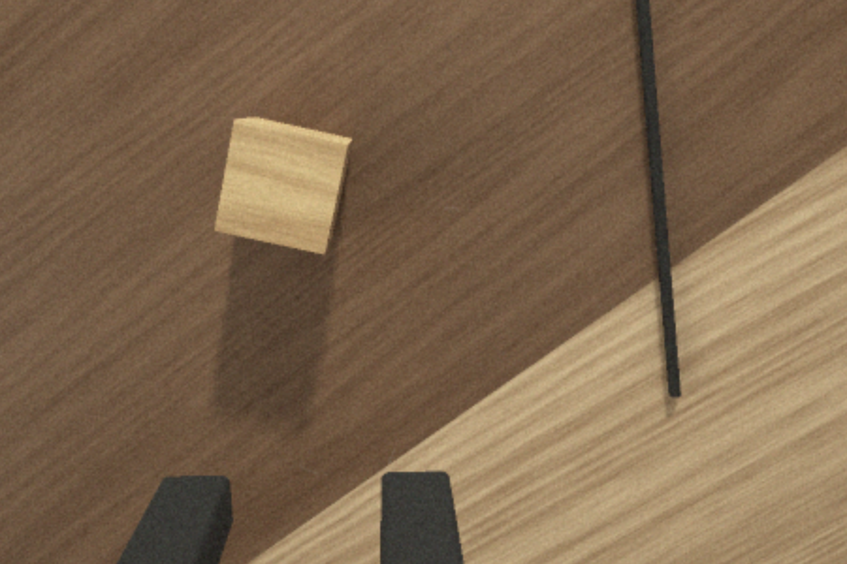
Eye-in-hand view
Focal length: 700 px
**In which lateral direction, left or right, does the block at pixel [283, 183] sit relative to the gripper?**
left

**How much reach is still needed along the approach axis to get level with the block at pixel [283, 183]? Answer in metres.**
0.077 m

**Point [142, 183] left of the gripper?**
yes

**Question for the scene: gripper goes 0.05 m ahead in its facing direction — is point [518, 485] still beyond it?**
yes

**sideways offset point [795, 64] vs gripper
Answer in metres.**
right: 0.124 m

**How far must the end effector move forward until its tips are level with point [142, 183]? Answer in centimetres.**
10.5 cm

